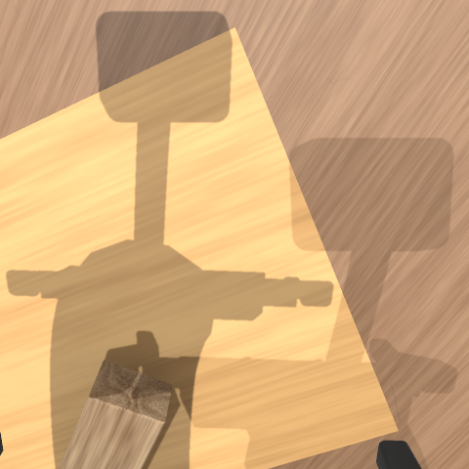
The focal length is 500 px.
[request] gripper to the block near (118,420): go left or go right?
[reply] Left
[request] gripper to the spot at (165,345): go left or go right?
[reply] Left
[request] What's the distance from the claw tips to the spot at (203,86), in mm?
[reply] About 162 mm
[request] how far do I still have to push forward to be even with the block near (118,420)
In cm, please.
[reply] About 11.4 cm
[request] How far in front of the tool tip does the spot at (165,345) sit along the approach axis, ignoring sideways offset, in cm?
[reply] About 14.5 cm
